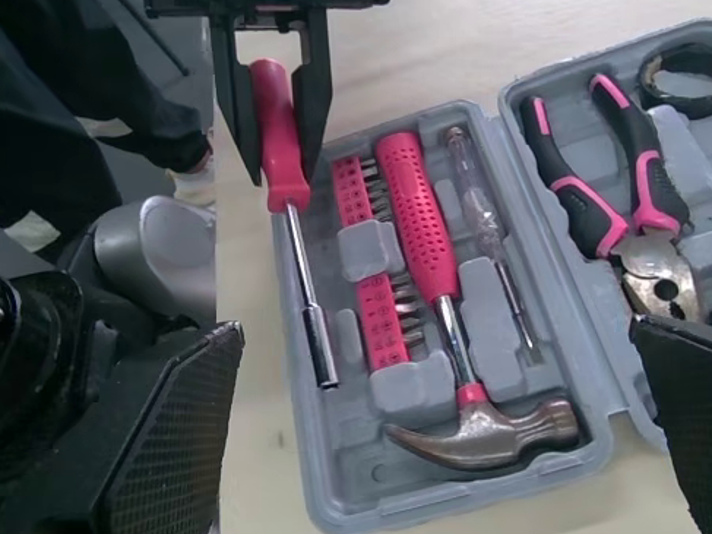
**What is the distance between the camera and the point at (227, 354)? Answer in a sentence.**
It's roughly 3.8 inches from the lens.

**Between the point at (56, 432) and the point at (586, 299), which is further from where the shot was taken? Tell me briefly.**
The point at (56, 432), I'd say.

**Figure out whether the point at (578, 129) or the point at (461, 363) is nearer the camera. Answer in a sentence.**
Pretty sure it's the point at (461, 363).

**please estimate depth for the point at (315, 363)
Tell me briefly.**
About 9.6 inches from the camera.

**Is the point at (278, 403) in excess of 14 inches from the lens? (yes/no)**
no

**how far away is the point at (315, 363) from the point at (586, 299)
Tell me briefly.**
Somewhere around 4.5 inches.

**If you measured straight from the point at (56, 432) to the point at (578, 129) with a ruler, what would you get? Tell me briefly.**
Around 12.4 inches.

